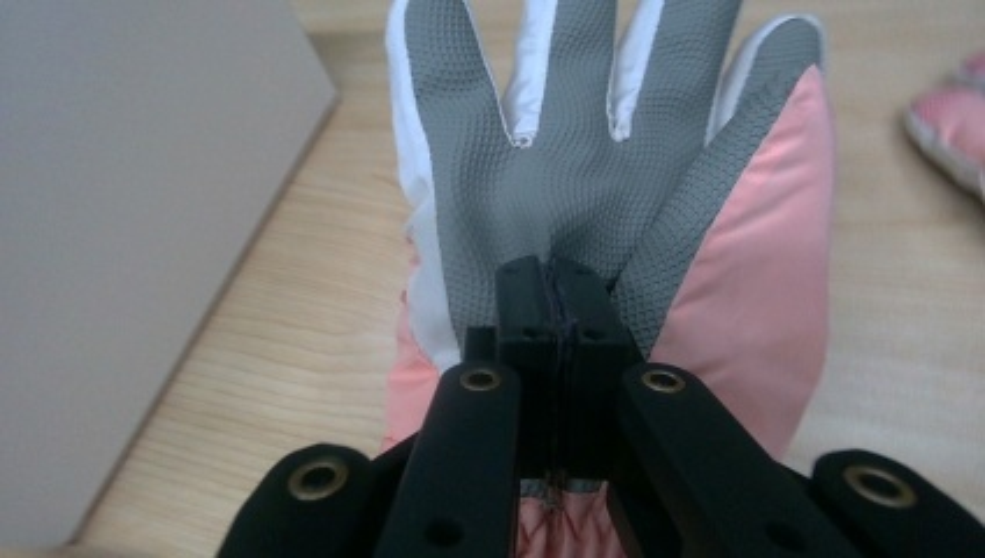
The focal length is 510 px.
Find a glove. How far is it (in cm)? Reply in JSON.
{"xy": [642, 168], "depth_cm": 14.1}
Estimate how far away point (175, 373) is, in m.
0.244
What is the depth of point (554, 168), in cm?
14.0
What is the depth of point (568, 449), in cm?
8.2
